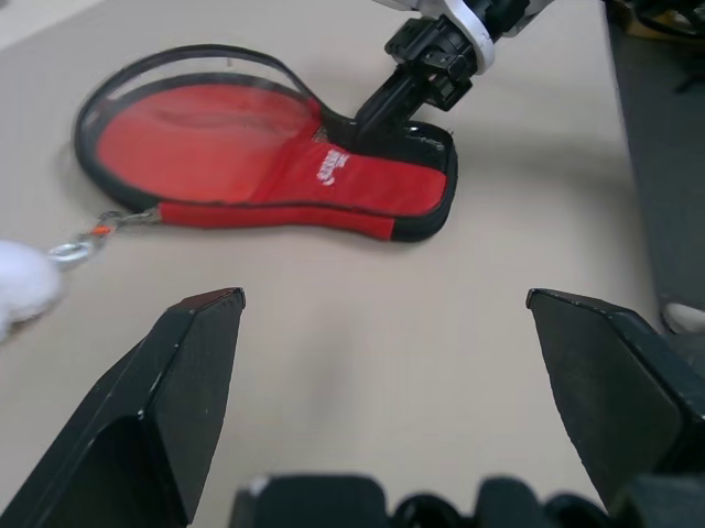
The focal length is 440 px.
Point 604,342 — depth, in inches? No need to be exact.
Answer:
~3 in
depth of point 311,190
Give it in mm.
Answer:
~275 mm
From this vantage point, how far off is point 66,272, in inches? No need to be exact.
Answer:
~9 in
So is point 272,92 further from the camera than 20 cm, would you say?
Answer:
yes
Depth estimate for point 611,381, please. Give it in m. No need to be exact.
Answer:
~0.07 m
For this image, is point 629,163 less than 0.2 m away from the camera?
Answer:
no
